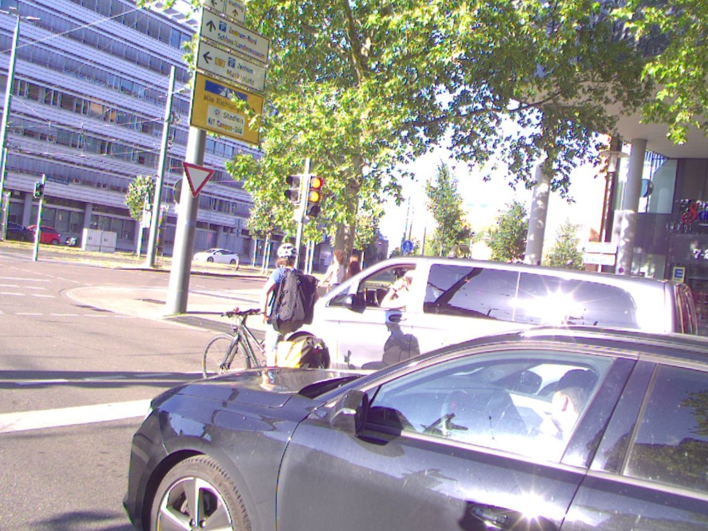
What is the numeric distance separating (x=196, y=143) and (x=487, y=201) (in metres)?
40.1

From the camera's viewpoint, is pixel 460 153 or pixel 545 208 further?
pixel 545 208

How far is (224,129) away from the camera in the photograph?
50.1ft

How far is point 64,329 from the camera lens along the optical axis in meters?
10.8

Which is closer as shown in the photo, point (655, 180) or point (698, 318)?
point (698, 318)

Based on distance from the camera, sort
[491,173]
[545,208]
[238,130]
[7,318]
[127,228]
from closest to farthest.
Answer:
[7,318]
[238,130]
[491,173]
[545,208]
[127,228]

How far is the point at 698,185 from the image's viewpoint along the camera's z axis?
127 feet

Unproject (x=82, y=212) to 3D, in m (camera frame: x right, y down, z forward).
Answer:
(-27.29, -5.17, 66.16)

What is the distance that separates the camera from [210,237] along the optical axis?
80411 millimetres

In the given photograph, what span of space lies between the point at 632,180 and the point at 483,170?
66.6 ft

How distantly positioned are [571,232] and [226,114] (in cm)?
4319

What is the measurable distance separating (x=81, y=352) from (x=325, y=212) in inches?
324

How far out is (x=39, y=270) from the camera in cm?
2390

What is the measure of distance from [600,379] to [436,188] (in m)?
36.8

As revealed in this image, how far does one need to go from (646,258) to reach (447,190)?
13.4 m

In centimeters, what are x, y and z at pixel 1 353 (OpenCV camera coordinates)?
(-436, 105, 815)

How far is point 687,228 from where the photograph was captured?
3687 centimetres

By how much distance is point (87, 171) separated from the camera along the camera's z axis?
65004 millimetres

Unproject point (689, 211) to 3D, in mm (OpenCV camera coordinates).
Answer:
(18653, -2907, 34660)

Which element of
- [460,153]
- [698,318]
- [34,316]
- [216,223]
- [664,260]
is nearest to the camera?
[698,318]

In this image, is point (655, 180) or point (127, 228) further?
point (127, 228)

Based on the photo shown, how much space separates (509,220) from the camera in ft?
146

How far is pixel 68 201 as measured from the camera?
65.2m
